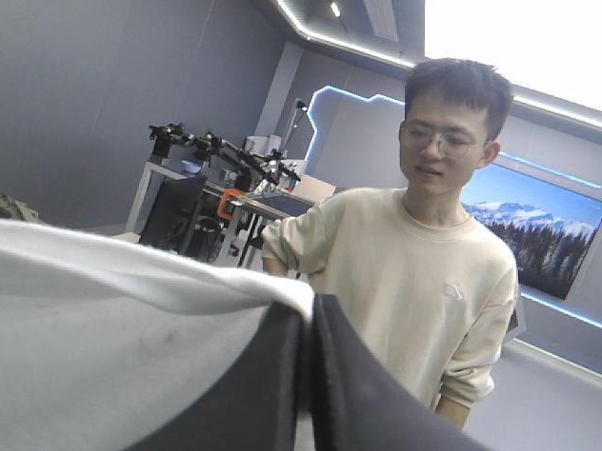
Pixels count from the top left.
Operator: distance from the point at (x=492, y=111) to the point at (x=98, y=11)? [m]
Robot: 2.74 m
Operator: Tell me if the point at (x=441, y=189) is farther away than the point at (x=474, y=191).
Robot: No
Operator: Find the depth of the point at (x=581, y=306). [m]
Robot: 4.60 m
Operator: Measure how much further back the point at (x=392, y=211) is relative to the point at (x=492, y=111). [m]
Robot: 0.20 m
Operator: Please verify whether the lens is less than 1.3 m from the point at (x=98, y=11).
Robot: No
Operator: Estimate depth: the point at (x=585, y=175). [m]
Robot: 4.62 m
